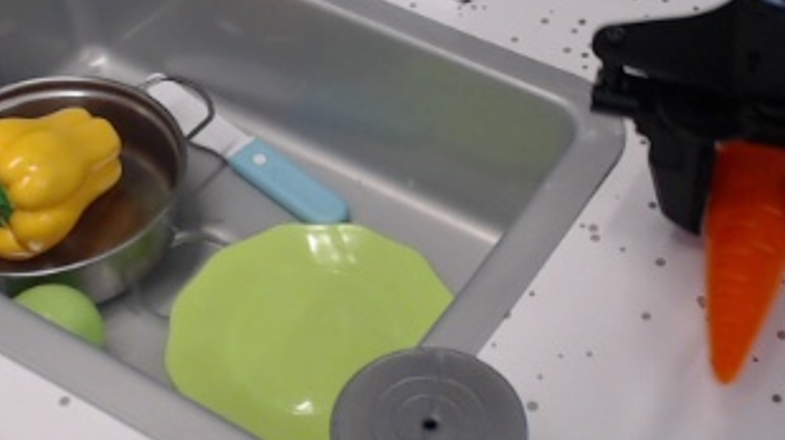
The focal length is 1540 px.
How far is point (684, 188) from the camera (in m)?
0.443
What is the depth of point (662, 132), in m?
0.426
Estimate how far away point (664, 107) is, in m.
0.423
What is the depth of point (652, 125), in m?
0.425
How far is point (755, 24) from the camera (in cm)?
38.8
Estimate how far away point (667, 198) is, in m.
0.450
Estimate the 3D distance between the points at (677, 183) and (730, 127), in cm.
2.3
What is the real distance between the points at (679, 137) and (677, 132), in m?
0.002
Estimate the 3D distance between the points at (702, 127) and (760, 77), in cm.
3.0
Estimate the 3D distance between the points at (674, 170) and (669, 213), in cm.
2.3
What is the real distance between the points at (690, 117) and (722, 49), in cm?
2.2
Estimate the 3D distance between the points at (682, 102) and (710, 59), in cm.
1.6
